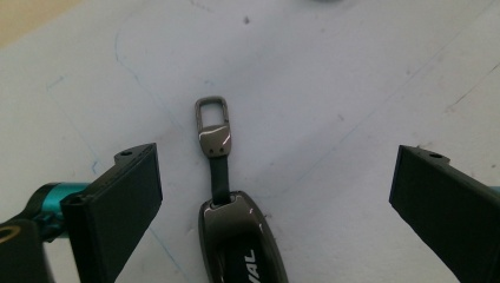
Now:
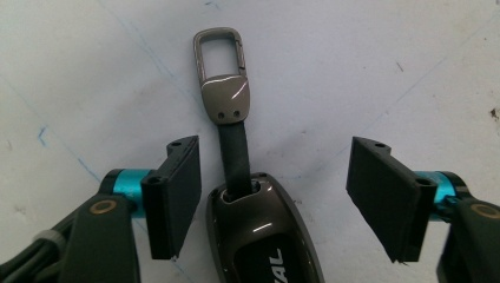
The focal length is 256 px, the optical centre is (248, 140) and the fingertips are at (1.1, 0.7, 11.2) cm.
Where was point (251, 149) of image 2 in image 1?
[232, 175]
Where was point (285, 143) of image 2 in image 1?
[258, 172]
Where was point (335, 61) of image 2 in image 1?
[293, 115]
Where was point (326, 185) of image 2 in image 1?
[290, 203]
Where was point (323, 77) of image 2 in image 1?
[285, 125]
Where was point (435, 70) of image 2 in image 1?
[368, 119]
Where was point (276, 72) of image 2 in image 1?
[251, 123]
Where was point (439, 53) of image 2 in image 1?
[369, 107]
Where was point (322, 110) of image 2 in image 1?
[285, 148]
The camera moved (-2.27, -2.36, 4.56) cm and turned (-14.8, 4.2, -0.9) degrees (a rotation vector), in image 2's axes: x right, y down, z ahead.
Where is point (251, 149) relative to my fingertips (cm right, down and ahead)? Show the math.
Same point in image 1: (232, 175)
Lens distortion: small
With the camera's turn undone = (232, 175) rotated by (14.8, -4.2, 0.9) degrees = (213, 108)
Parallax in y = 108 - 149 = -41 px
Pixels from centre = 108 - 140 = -32 px
Depth = (focal length · move down - pixels from centre · move ahead) / parallax = (256 · (-2.36) - (-32) · 4.56) / (-41) = (-604.16 - (-145.92)) / (-41) = -458.24 / (-41) = 11.2 cm
Right of the camera = (x - centre x) · depth / focal length = (251 - 248) · 11.2 / 256 = 0.1 cm
Down from the camera = (y - centre y) · depth / focal length = (149 - 140) · 11.2 / 256 = 0.4 cm
From the fingertips = (right, down, depth) - fingertips = (0.1, 0.4, 11.2) - (1.1, 0.7, 11.2) = (-1.0, -0.3, 0.0) cm
Between the fingers? yes
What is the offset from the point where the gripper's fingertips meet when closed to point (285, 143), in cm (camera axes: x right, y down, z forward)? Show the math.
Same point in image 1: (258, 172)
Lens distortion: small
With the camera's turn undone = (258, 172) rotated by (14.8, -4.2, 0.9) degrees = (239, 105)
Parallax in x = 239 - 285 = -46 px
Pixels from centre = 239 - 248 = -9 px
Depth = (focal length · move right - pixels from centre · move ahead) / parallax = (256 · (-2.27) - (-9) · 4.56) / (-46) = (-581.12 - (-41.04)) / (-46) = -540.08 / (-46) = 11.7 cm
Right of the camera = (x - centre x) · depth / focal length = (285 - 248) · 11.7 / 256 = 1.7 cm
Down from the camera = (y - centre y) · depth / focal length = (143 - 140) · 11.7 / 256 = 0.1 cm
From the fingertips = (right, down, depth) - fingertips = (1.7, 0.1, 11.7) - (1.1, 0.7, 11.2) = (0.6, -0.6, 0.5) cm
Between the fingers? maybe
